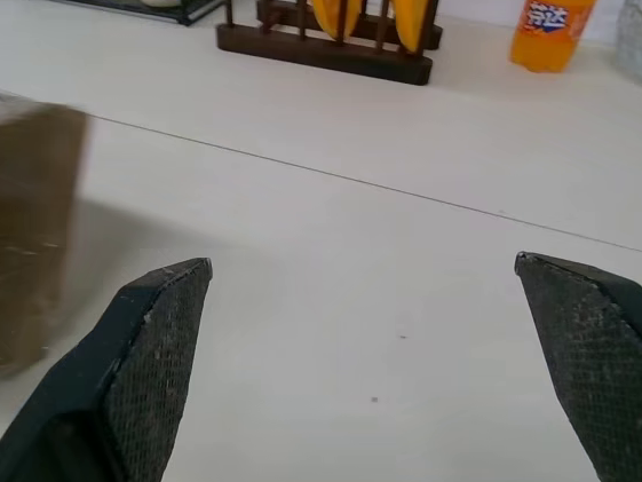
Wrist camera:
**Question:** Of the two, the surface at (112, 305) and the surface at (525, 215), which one is farther back? Reply in plain English.
**Answer:** The surface at (525, 215) is deeper.

**Question:** Given 13 cm, is the surface at (576, 376) nearer the camera than that?
**Answer:** Yep.

**Question:** What's the z-distance of the surface at (628, 96) from the camera? Reply in plain English.
**Answer:** The depth is 42.1 cm.

**Question:** Depth reading at the surface at (554, 244)? Reply in plain English.
**Answer:** About 25.4 cm.

**Question:** how far away is the surface at (530, 220) from the camera in this shot
Reply in plain English.
**Answer:** Roughly 26.9 cm from the viewpoint.

**Question:** distance camera the surface at (207, 162)
Reply in plain English.
**Answer:** Depth: 29.0 cm.

**Question:** Straight-line distance, the surface at (628, 96) to the surface at (112, 305)? Reply in plain English.
**Answer:** Close to 49.8 cm.

